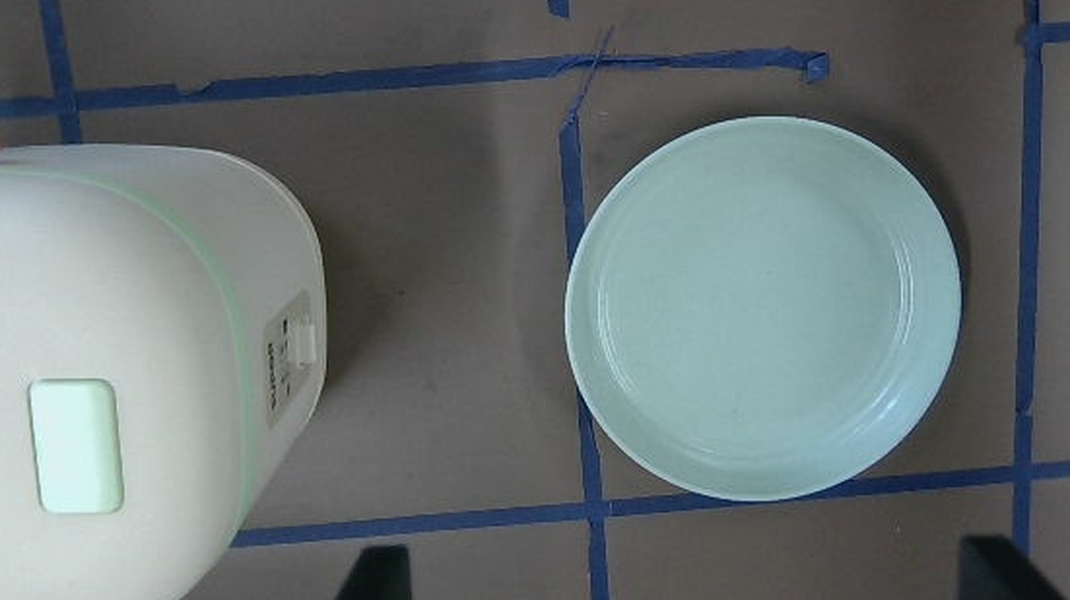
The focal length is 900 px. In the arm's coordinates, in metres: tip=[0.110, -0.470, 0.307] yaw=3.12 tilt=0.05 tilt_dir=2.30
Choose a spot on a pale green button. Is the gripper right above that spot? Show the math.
Pale green button: pixel (70, 410)
Where the gripper would land: (618, 275)
Gap right in the picture ~ -0.178 m
Gap up in the picture ~ -0.009 m
Picture right, in the arm's axes = (cos(yaw), sin(yaw)) = (cos(3.12), sin(3.12)) = (-1.000, 0.022)
Picture up, in the arm's axes = (-sin(yaw), cos(yaw)) = (-0.022, -1.000)
Move = gap right * picture right + gap up * picture up = -0.178 * (-1.000, 0.022) + (-0.009) * (-0.022, -1.000) = (0.178, 0.005) m
New position = tip + move = (0.110, -0.470) + (0.178, 0.005) = (0.288, -0.465) m
Length of the move = sqrt(0.178**2 + 0.005**2) = 0.178 m
Lined up (within 0.02 m)? 0.178 >= 0.02, so no
